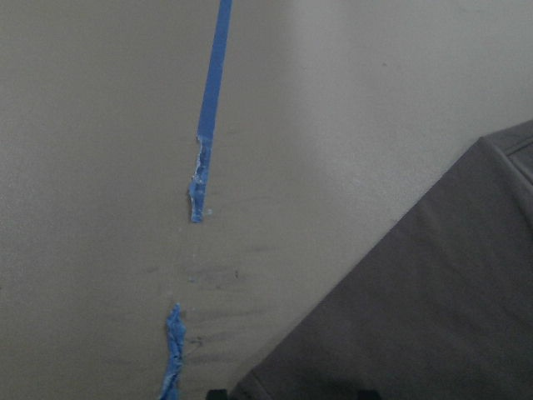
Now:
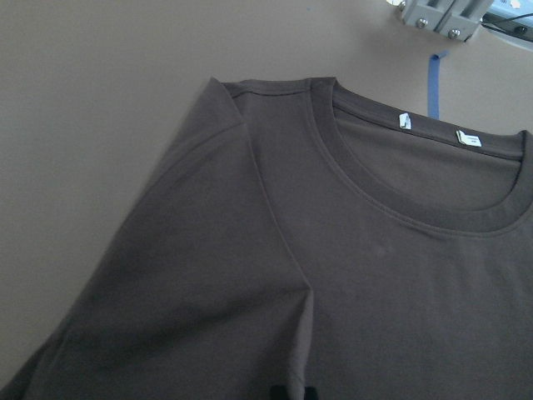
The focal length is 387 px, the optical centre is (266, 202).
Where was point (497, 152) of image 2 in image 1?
out of view
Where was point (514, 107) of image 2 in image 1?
out of view
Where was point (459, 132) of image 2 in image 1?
out of view
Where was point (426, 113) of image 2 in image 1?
out of view
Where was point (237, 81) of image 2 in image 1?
out of view
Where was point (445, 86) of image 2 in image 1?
out of view
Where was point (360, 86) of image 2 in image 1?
out of view
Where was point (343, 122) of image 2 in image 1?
out of view
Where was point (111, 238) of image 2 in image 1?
out of view
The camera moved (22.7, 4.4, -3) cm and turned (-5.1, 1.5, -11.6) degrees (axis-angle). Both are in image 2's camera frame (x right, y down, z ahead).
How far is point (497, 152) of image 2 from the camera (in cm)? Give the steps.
In image 1: out of view, so can't triangulate
Depth ≈ 31.1 cm
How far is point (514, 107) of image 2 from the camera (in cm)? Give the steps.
In image 1: out of view, so can't triangulate
Depth ≈ 34.3 cm
